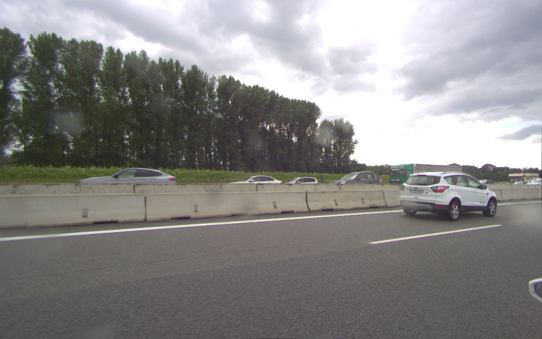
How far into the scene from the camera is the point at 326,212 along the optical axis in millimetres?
10208

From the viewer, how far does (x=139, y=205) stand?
838cm

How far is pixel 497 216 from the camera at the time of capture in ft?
31.4

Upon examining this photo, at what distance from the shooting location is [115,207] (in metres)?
8.06

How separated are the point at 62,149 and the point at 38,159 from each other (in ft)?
21.3

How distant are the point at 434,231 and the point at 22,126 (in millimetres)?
90950

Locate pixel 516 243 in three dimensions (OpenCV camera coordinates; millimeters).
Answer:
(5500, 1553, 6292)

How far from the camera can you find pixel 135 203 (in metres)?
8.35

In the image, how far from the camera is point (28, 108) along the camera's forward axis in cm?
7241

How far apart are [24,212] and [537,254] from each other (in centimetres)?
1150

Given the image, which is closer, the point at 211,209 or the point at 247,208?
the point at 211,209

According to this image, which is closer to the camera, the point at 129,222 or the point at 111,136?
the point at 129,222

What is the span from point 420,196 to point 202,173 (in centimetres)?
4337

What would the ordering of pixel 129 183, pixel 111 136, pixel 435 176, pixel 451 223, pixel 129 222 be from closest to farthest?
1. pixel 129 222
2. pixel 451 223
3. pixel 435 176
4. pixel 129 183
5. pixel 111 136

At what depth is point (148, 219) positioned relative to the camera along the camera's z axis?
8230 millimetres

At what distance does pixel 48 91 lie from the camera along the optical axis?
67337mm

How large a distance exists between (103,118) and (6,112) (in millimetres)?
19910

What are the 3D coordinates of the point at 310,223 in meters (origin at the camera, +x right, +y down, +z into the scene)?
(1.09, 1.46, 8.22)

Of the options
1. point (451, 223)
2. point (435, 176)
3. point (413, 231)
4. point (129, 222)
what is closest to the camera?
point (413, 231)

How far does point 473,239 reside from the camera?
21.1ft

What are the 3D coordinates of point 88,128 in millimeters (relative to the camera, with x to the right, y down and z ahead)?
(-51308, -11450, 77272)

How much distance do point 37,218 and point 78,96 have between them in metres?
81.5

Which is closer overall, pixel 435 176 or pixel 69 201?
pixel 69 201
